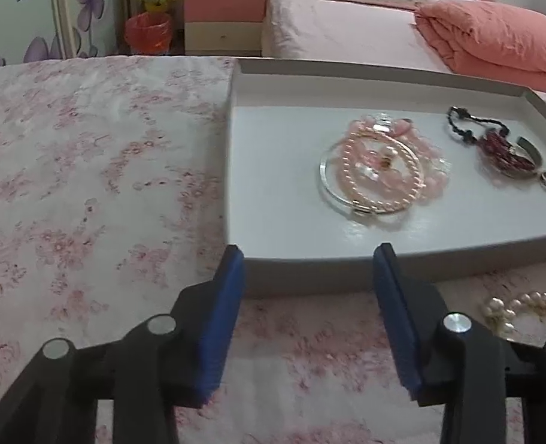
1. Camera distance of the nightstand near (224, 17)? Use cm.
169.4
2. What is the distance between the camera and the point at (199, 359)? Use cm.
7.7
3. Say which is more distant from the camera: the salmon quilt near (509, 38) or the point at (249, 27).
point at (249, 27)
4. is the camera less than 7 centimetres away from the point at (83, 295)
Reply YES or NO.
NO
